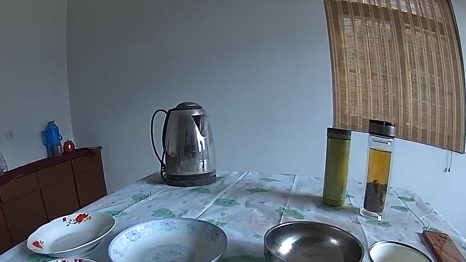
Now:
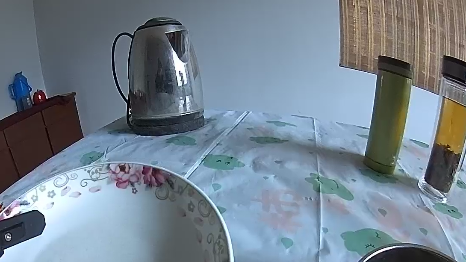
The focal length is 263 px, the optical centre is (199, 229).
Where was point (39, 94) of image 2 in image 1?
[68, 144]
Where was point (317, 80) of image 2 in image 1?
[312, 142]
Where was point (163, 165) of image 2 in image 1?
[190, 203]
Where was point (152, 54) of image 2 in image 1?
[182, 128]
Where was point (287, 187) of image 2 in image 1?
[263, 214]
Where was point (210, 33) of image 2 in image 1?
[222, 102]
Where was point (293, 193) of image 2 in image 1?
[266, 216]
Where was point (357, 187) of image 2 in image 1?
[309, 213]
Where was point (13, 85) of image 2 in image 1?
[46, 132]
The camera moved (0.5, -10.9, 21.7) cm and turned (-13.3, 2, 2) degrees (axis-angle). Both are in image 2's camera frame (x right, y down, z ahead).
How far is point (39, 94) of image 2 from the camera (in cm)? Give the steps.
Same point in image 1: (68, 144)
Lens distortion: too large to triangulate
Depth by eye ~ 180.0 cm
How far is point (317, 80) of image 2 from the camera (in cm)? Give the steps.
Same point in image 1: (312, 142)
Lens distortion: too large to triangulate
Depth by eye ~ 134.0 cm
